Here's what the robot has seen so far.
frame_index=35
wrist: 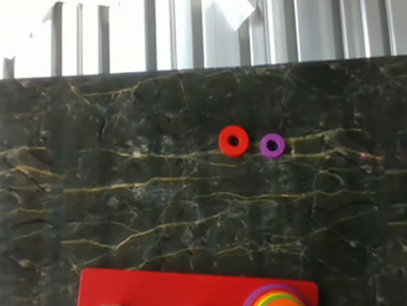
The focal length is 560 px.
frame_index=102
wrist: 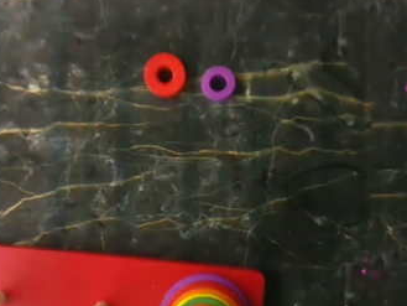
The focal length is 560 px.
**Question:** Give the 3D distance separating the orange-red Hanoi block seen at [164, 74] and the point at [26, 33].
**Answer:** about 8.7 centimeters

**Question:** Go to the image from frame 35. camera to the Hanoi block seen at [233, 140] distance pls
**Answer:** about 45.4 centimeters

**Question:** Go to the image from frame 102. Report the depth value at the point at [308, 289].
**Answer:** about 31.9 centimeters

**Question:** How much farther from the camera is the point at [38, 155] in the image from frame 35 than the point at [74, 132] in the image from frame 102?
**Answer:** 12.1 centimeters

